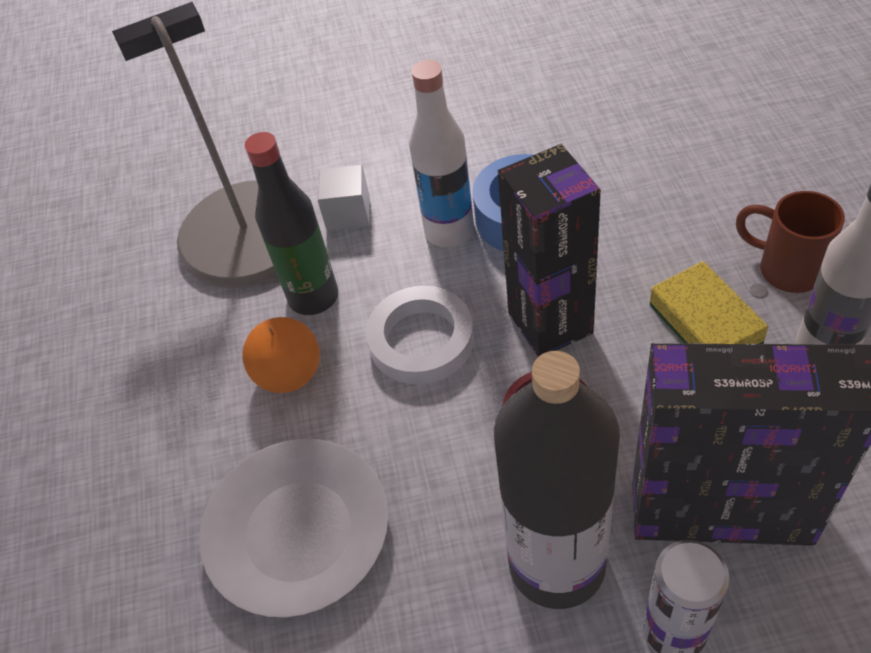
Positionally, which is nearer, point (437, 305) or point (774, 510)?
point (774, 510)

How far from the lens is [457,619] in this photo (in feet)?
2.64

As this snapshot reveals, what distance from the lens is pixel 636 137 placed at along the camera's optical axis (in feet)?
3.75

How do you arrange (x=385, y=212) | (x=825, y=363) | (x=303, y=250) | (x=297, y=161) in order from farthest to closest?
(x=297, y=161), (x=385, y=212), (x=303, y=250), (x=825, y=363)

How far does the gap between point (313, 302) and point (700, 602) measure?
53.2cm

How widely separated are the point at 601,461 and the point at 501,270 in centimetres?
45.1

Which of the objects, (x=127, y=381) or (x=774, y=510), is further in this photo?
(x=127, y=381)

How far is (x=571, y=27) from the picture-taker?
1.29 meters

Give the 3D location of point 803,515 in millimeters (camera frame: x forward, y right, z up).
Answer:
(764, 307, -158)

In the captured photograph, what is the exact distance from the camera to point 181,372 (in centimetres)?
100.2

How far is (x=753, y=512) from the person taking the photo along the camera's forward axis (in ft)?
2.52

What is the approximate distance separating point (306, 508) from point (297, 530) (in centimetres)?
2.3

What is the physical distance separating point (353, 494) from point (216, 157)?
407 mm

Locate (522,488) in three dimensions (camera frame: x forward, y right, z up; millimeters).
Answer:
(634, 61, -113)

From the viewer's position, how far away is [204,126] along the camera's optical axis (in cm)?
98.1

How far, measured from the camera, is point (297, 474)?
902mm

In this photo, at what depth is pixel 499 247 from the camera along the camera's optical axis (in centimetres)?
105.4
